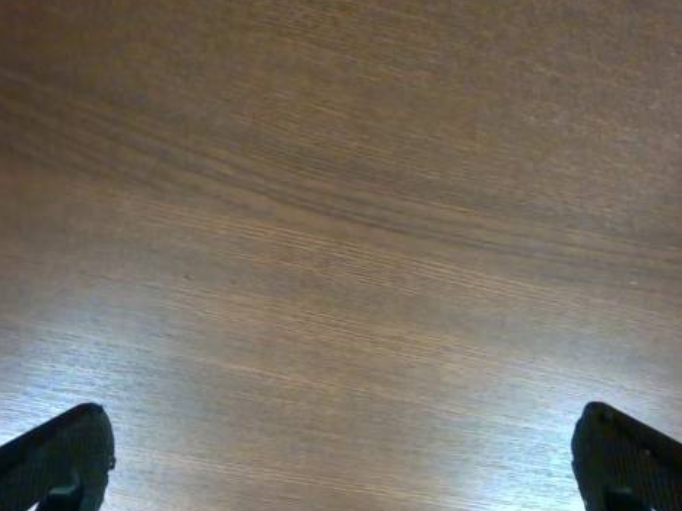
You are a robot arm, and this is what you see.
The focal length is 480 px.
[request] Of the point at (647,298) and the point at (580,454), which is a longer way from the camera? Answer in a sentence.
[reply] From the camera's viewpoint, the farther of the point at (647,298) and the point at (580,454) is the point at (647,298).
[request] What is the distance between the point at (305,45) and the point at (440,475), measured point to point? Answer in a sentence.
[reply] A string stretched from the point at (305,45) to the point at (440,475) would measure 11.3 inches.
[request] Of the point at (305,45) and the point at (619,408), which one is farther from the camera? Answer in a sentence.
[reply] As for the point at (619,408) and the point at (305,45), the farther away is the point at (619,408).
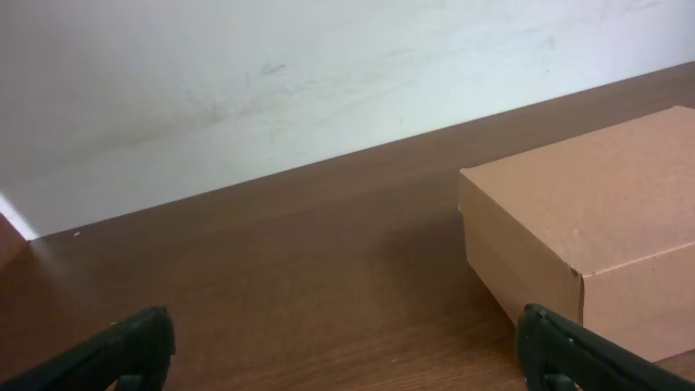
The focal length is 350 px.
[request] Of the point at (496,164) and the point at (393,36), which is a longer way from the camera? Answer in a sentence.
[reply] From the camera's viewpoint, the farther of the point at (496,164) and the point at (393,36) is the point at (393,36).
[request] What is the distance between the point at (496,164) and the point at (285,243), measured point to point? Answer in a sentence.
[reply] A string stretched from the point at (496,164) to the point at (285,243) would measure 10.6 inches.
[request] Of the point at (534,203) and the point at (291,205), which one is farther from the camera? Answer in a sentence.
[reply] As for the point at (291,205) and the point at (534,203), the farther away is the point at (291,205).
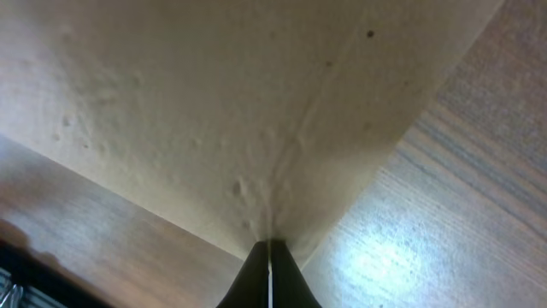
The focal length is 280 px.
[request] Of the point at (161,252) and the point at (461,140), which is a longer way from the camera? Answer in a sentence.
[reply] From the camera's viewpoint, the farther of the point at (161,252) and the point at (461,140) is the point at (161,252).
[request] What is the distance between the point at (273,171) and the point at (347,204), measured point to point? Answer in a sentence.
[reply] A string stretched from the point at (273,171) to the point at (347,204) would measure 2.2 inches.
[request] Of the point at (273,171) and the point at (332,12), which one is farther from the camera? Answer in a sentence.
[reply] As for the point at (332,12) and the point at (273,171), the farther away is the point at (273,171).
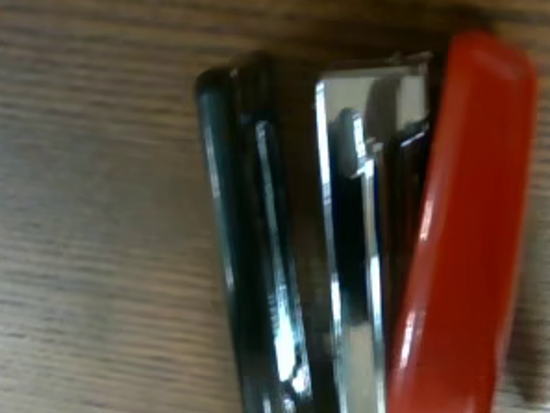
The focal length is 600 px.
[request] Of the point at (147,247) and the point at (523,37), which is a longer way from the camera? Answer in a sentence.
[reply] From the camera's viewpoint, the farther of the point at (147,247) and the point at (523,37) is the point at (147,247).
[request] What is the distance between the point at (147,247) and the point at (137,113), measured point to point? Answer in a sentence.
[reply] A string stretched from the point at (147,247) to the point at (137,113) would measure 0.9 inches.
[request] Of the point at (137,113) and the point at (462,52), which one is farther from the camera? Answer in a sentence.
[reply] As for the point at (462,52) and the point at (137,113), the farther away is the point at (137,113).
